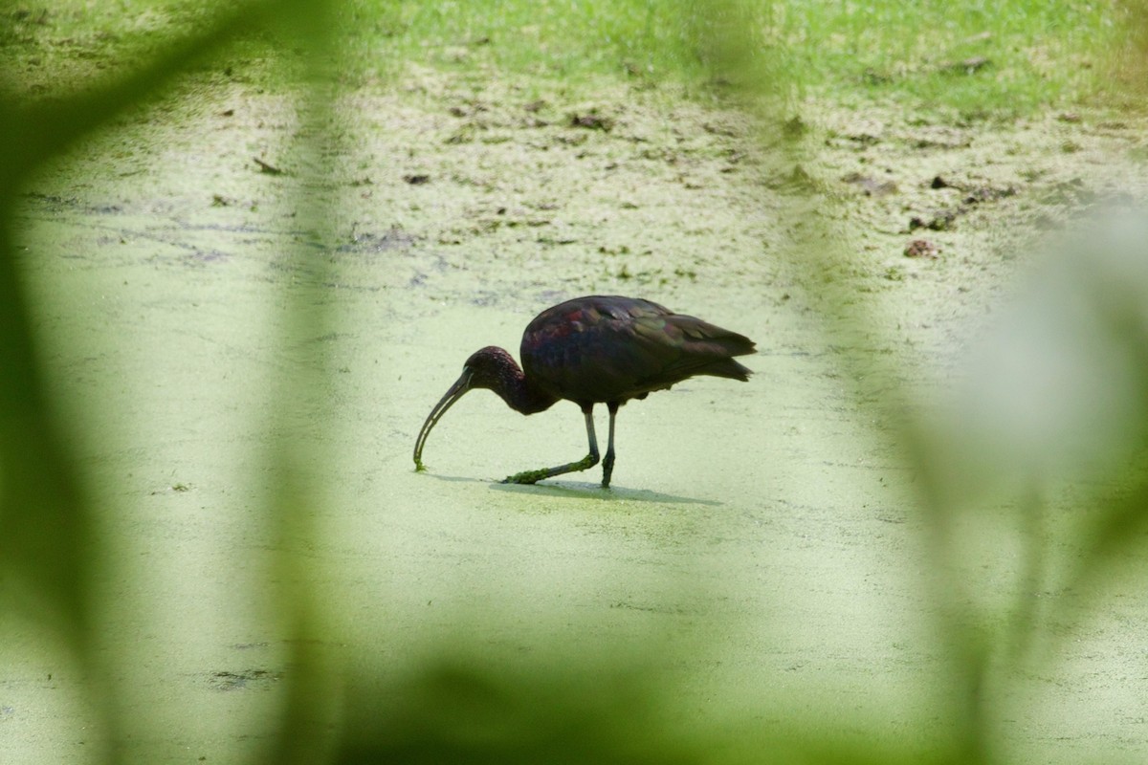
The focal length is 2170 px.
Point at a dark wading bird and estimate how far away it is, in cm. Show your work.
Location: (596, 365)
Edge pixels: (424, 422), (747, 338)
Size in the image = sqrt((747 - 424)^2 + (422 - 338)^2) = 334 px
True size: about 36.0 cm
Depth = focal length * true size / size in the image = 2170 * 36.0 / 334 = 233.9 cm
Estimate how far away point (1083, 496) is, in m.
0.994
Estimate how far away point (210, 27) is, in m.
0.960
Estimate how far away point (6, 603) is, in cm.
97.6
